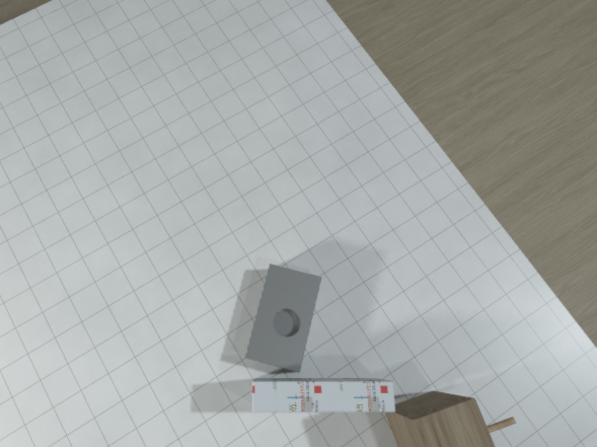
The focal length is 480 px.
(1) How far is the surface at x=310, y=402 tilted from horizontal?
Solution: 0°
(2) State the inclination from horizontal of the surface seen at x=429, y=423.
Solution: 0°
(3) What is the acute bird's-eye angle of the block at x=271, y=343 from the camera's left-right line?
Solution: 76°
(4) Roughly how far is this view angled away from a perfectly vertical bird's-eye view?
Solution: 16°
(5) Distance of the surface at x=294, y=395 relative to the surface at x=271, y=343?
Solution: 6 cm
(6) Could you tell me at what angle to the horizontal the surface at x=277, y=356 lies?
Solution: 0°
